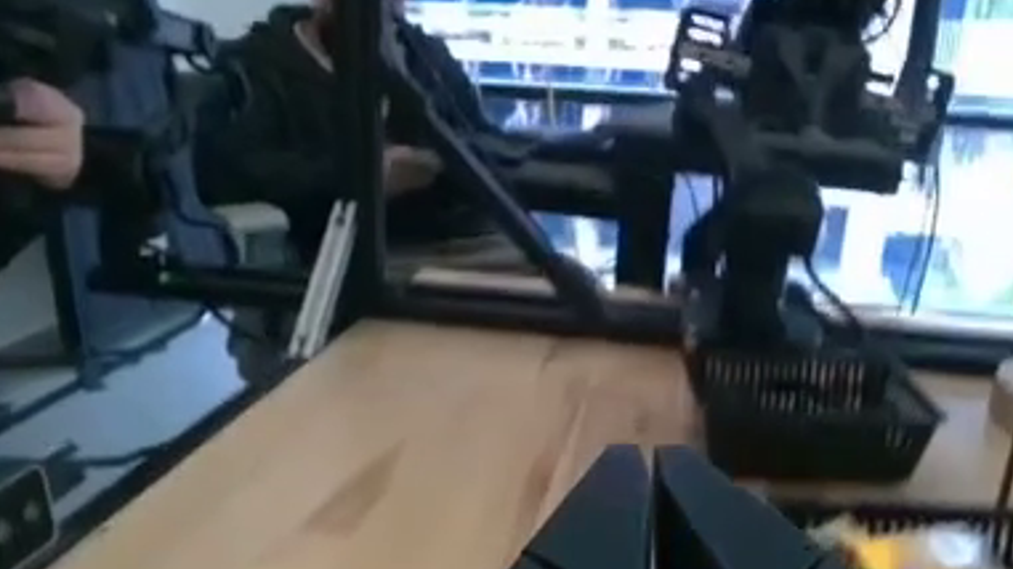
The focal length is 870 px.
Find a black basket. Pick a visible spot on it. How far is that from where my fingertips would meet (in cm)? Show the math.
Where the fingertips would meet: pixel (665, 473), depth ≈ 10.9 cm
Black basket: pixel (820, 416), depth ≈ 52.4 cm
Forward = object depth - fingertip depth = 52.4 - 10.9 = 41.5 cm
Right of the fingertips ≈ 13.4 cm
Down from the fingertips ≈ 3.6 cm
Distance = √(forward² + right² + down²) = √(41.5² + 13.4² + 3.6²) = 43.8 cm
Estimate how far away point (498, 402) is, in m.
0.64
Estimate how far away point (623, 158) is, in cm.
123.1
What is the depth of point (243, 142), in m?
1.69
